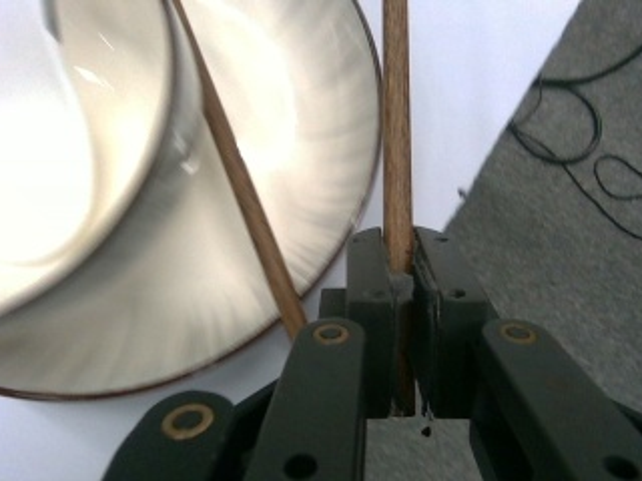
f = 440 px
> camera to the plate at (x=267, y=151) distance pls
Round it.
17 cm
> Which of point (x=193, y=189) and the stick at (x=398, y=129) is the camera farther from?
point (x=193, y=189)
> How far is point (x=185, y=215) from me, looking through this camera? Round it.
16 cm
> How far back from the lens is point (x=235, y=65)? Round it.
17 cm
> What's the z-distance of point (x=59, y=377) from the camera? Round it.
14 cm
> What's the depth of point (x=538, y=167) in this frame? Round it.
82 cm
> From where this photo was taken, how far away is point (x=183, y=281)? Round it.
16 cm
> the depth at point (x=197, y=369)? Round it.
14 cm
